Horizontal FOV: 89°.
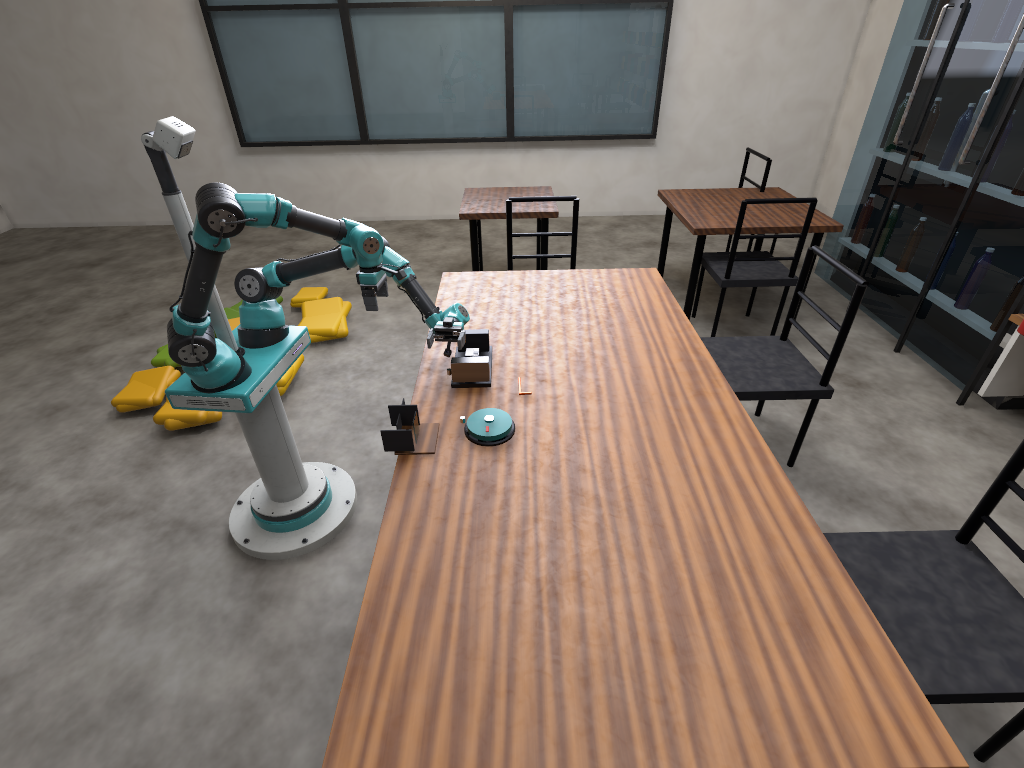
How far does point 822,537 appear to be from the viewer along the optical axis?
1276 mm

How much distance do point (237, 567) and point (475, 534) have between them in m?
1.37

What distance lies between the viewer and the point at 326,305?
384.3cm

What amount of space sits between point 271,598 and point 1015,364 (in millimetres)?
3696

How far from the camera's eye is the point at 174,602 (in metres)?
2.00

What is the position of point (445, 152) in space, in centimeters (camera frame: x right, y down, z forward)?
(-70.3, -244.8, 552.6)

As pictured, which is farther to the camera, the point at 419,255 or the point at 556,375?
the point at 419,255

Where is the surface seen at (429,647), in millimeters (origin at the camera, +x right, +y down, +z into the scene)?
(-168, 538, 1067)

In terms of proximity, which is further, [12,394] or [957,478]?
[12,394]

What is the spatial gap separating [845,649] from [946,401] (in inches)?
104.94

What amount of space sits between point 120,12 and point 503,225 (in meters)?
4.00

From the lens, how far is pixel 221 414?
288.1 cm

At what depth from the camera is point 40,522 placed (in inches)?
92.29

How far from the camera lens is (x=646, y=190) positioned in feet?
18.95

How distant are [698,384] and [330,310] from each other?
2.84 metres

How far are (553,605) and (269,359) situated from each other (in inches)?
52.94

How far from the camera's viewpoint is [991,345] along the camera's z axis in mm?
2727

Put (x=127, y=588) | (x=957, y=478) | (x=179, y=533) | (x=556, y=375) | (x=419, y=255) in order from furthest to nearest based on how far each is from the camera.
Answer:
(x=419, y=255), (x=957, y=478), (x=179, y=533), (x=127, y=588), (x=556, y=375)

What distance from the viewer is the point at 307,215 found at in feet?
4.85

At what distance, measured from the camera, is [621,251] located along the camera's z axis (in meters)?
5.00

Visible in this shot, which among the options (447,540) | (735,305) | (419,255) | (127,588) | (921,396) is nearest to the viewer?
(447,540)

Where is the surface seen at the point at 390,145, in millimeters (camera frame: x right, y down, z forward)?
(-1274, -2501, 5480)

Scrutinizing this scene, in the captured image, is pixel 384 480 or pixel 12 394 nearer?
pixel 384 480
